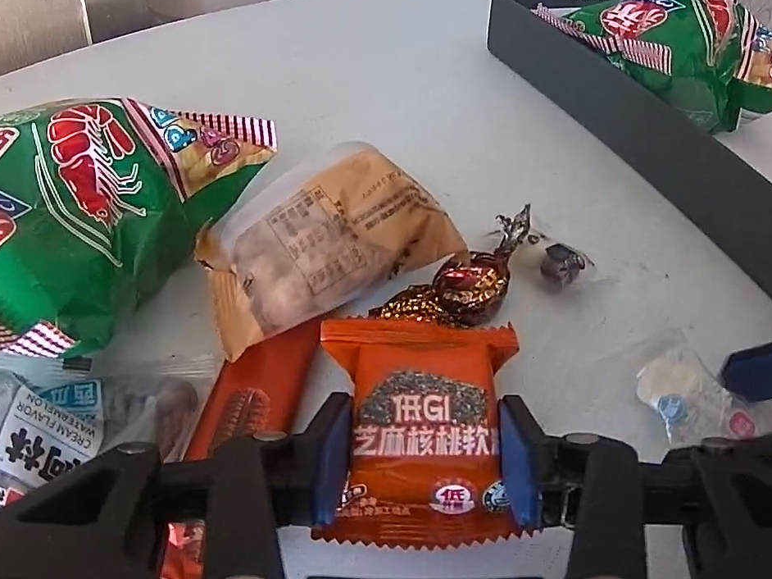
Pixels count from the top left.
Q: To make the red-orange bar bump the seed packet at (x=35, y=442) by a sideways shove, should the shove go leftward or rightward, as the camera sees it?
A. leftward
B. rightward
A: A
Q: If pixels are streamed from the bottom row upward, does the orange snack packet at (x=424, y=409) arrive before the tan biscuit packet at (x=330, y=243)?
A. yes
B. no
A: A
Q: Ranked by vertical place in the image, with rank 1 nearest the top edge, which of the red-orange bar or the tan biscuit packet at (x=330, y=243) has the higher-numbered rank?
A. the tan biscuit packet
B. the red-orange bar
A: B
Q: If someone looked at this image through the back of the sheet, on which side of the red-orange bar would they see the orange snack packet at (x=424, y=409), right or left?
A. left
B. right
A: A
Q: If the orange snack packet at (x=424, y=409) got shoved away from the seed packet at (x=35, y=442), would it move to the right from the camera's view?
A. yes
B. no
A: A
